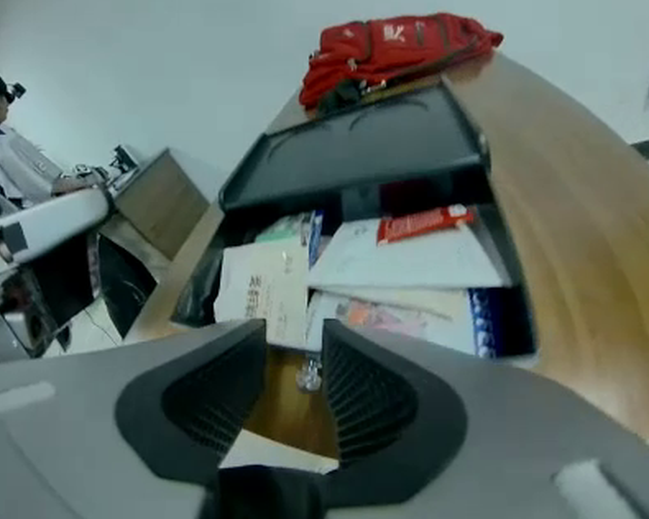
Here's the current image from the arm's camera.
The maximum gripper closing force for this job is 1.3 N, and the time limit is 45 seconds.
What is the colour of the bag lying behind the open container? Red
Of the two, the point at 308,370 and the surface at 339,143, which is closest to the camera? The point at 308,370.
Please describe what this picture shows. A gripper with two dark jaws is positioned in front of an open black container holding papers and a small packet on a wooden surface, with a bag behind it and a person at the left edge.
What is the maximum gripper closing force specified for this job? 1.3 N
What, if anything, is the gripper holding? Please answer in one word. Nothing
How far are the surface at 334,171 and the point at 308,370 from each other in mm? ~160 millimetres.
